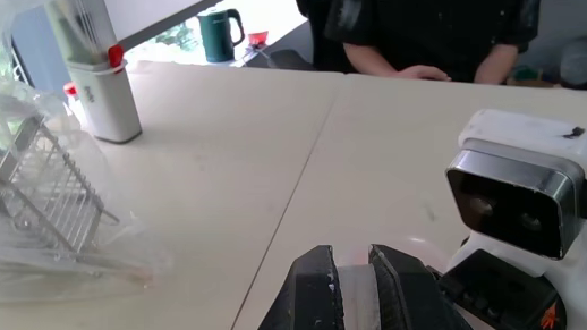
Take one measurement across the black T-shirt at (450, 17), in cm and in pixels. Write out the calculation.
True span: about 45.3 cm
Edges: (330, 17), (537, 17)
Apparent span = 537 - 330 = 207 px
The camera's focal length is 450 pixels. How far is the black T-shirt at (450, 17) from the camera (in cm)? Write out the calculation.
Depth = focal length * true span / apparent span = 450 * 45.3 / 207 = 98.5 cm
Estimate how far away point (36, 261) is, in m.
0.331
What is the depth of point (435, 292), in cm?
7.7
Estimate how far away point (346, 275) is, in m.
0.092
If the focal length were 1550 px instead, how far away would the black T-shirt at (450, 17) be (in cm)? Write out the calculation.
Depth = focal length * true span / apparent span = 1550 * 45.3 / 207 = 339.2 cm
